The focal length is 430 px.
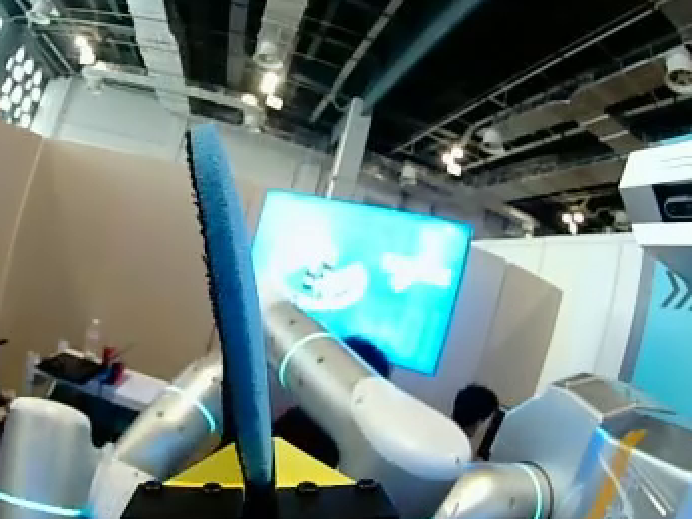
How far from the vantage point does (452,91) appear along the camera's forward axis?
5742 millimetres

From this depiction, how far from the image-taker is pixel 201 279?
2.287 meters

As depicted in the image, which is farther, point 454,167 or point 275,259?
point 454,167

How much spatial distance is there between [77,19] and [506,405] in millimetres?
7270

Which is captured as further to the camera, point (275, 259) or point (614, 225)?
point (614, 225)

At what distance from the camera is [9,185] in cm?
201.8

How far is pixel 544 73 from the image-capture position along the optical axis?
463.7 centimetres

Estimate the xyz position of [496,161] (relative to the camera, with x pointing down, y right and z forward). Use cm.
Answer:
(-181.4, 285.7, 745.7)

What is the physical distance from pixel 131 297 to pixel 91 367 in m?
0.594

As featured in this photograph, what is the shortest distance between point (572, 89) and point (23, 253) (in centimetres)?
585.9

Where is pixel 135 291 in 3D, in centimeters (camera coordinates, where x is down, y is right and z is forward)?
(18.0, -119.6, 220.8)

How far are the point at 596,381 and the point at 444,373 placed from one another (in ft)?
6.116

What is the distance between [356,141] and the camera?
6.462 meters

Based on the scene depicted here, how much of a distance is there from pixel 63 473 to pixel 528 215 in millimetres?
8808

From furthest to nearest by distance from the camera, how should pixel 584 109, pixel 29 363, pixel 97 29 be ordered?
pixel 97 29
pixel 584 109
pixel 29 363

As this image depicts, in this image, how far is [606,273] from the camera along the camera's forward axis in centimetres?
273.3

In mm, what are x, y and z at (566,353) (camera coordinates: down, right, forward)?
(664, 1680, 2820)

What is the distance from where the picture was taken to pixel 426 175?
26.314 ft

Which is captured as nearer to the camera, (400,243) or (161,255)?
(400,243)

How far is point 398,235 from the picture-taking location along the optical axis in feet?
6.025

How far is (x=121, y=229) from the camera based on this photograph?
222.8 centimetres

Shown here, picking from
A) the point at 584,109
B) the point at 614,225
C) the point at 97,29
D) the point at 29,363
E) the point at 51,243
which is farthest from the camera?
the point at 614,225

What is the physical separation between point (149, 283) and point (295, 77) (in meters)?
5.324
